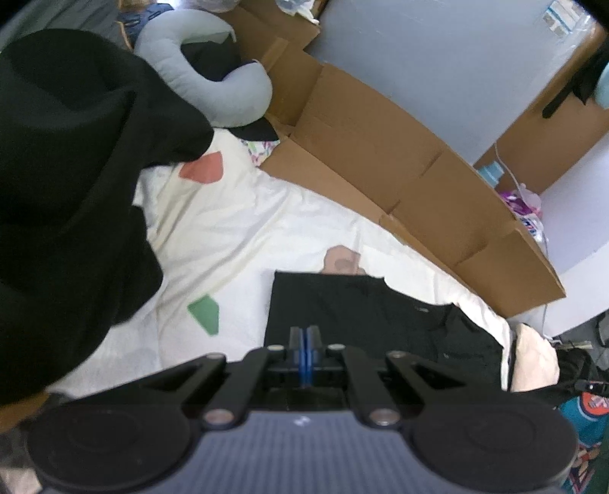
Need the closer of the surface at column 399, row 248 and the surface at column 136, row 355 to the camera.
The surface at column 136, row 355 is nearer.
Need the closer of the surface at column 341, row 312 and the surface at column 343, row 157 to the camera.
The surface at column 341, row 312 is nearer.
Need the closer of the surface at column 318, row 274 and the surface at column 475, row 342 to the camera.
The surface at column 318, row 274 is nearer.
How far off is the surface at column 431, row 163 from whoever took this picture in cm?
Depth: 50.1 cm.
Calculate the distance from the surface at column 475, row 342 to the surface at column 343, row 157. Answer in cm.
About 50.3 cm, straight-line.
